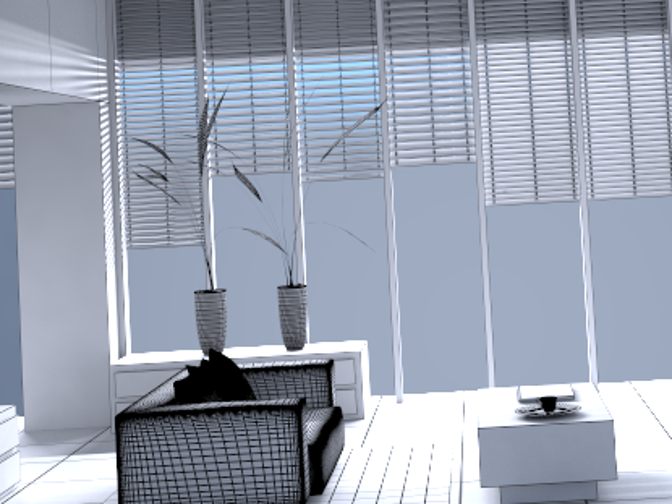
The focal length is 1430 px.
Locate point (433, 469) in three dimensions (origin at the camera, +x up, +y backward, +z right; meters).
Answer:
(-1.17, -7.90, 0.53)

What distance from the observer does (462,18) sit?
400 inches

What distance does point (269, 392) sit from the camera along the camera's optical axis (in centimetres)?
838

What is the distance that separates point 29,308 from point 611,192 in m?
4.13

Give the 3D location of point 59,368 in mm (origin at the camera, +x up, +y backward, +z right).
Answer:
(-775, -10167, -1875)

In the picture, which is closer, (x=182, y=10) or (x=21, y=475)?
(x=21, y=475)

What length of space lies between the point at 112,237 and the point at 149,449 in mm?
3497

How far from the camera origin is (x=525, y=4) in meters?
10.1

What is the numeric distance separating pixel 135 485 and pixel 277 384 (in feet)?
4.93

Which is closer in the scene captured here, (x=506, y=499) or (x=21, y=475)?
(x=506, y=499)

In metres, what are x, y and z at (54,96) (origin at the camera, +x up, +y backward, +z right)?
(1.00, -9.28, -1.79)

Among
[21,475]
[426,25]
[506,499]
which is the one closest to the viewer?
[506,499]

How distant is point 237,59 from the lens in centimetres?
1106

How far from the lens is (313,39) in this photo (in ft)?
34.3

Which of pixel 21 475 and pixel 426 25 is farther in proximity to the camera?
pixel 426 25

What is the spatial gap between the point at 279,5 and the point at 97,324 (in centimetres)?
256

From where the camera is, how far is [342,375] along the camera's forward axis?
9.65 metres

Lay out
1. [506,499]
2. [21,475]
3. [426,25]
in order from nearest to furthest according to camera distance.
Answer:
[506,499], [21,475], [426,25]

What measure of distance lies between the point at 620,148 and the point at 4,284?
12.4 metres

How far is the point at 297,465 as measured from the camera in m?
6.96

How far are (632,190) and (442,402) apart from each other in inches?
79.1

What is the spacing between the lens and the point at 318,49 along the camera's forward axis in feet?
34.6

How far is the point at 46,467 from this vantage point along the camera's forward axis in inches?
347
